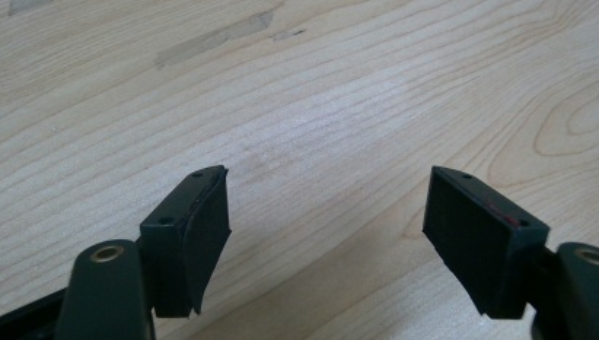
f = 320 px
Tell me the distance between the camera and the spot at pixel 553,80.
approx. 156mm
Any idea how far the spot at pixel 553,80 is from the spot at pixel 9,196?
approx. 244mm
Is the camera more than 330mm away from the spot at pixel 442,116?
no
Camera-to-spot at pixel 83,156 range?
approx. 125mm
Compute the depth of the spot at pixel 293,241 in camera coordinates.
approx. 119mm
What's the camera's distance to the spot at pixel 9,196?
approx. 117mm
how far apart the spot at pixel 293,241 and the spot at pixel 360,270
approx. 27mm
